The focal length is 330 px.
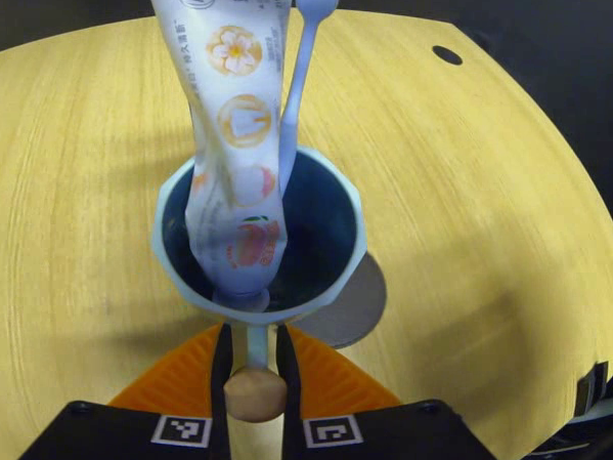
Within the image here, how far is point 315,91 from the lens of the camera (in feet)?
1.05

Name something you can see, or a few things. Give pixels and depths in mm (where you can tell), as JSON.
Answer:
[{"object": "light blue toothbrush", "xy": [302, 54]}, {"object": "white toothpaste tube", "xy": [232, 111], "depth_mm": 89}, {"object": "dark round coaster", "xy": [355, 310], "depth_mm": 233}, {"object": "pale blue cup", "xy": [352, 244]}, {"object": "wooden desk", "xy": [7, 223], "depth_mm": 191}]

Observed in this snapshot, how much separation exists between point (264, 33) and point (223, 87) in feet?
0.08

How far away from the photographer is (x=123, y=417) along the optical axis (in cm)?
6.1

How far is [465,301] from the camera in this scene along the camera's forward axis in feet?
0.85

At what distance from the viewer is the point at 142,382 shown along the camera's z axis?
86mm

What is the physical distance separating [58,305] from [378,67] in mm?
446

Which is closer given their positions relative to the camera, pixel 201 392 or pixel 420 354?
pixel 201 392

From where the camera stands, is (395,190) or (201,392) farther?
(395,190)

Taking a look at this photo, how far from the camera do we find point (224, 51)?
0.08 metres

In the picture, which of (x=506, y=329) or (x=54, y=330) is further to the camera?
(x=506, y=329)

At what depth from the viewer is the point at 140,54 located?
30.0 centimetres

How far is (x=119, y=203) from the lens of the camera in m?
0.23

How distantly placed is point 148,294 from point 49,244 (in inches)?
3.78

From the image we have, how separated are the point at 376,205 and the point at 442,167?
101 millimetres

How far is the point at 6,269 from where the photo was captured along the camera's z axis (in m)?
0.18

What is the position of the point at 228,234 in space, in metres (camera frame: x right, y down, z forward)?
(-0.027, 0.002, 0.113)

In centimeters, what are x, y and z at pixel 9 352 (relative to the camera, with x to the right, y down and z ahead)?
(-21.4, 12.0, 15.5)
